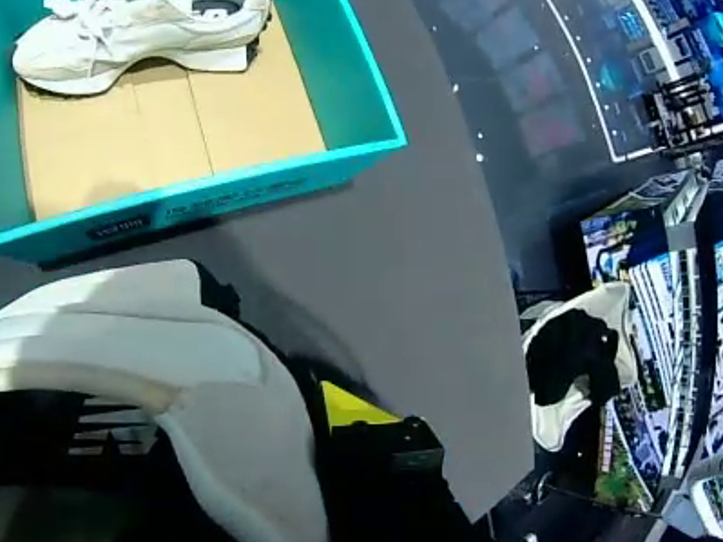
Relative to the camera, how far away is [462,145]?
586 millimetres

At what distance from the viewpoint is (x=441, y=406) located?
1.736 feet

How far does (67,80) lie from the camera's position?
0.887 ft

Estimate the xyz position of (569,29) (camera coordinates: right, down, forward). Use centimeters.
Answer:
(222.5, -230.8, 288.8)

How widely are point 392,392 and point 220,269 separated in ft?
0.89

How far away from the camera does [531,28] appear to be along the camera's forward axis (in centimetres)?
243.8

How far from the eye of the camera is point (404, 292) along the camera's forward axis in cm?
50.6

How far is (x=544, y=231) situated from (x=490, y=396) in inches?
69.16

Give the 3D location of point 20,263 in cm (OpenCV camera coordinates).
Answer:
(-34.3, -0.1, 27.8)

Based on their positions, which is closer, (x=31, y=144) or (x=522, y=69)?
(x=31, y=144)

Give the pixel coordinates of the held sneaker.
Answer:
(37, 410)

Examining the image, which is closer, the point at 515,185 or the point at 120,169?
the point at 120,169

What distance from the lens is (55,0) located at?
21.3 centimetres

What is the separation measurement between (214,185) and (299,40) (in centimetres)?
27.9

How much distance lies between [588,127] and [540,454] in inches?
97.32

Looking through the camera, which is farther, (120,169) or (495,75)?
(495,75)

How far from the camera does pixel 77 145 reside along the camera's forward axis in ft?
1.01

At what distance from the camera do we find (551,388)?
1.20 metres
